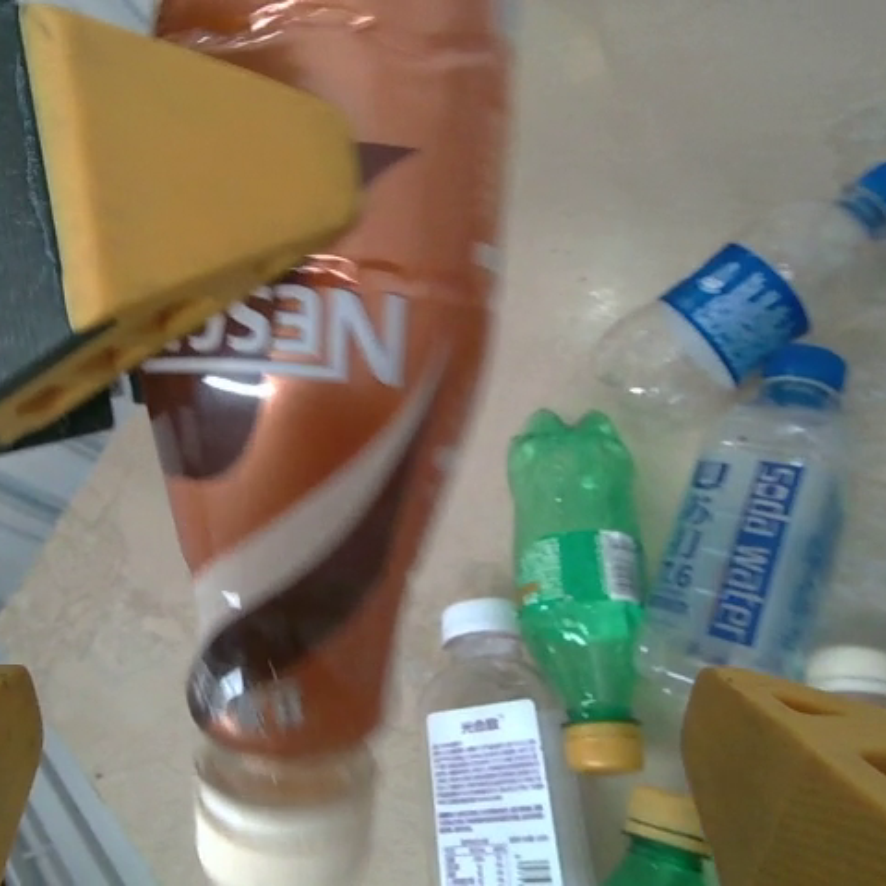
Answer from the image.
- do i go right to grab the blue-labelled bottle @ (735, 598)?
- Yes.
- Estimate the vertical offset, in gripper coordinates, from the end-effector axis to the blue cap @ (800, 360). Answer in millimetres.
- The up/down move of the end effector in its own frame that lines it up with the blue cap @ (800, 360) is 39 millimetres down.
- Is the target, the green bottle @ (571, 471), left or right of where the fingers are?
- Right.
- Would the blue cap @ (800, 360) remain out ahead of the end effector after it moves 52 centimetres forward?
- No.
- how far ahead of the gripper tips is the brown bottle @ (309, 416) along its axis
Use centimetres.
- About 2.5 centimetres, forward only.
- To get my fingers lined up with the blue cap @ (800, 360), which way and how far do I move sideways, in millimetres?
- My estimate is 190 millimetres to the right.
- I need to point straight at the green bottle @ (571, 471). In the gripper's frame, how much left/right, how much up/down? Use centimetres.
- You'd move 9.5 centimetres to the right and 9.1 centimetres down.
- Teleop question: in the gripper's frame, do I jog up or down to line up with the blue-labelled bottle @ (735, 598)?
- Move down.
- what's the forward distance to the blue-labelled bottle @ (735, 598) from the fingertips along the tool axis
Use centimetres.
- Close to 14.8 centimetres.
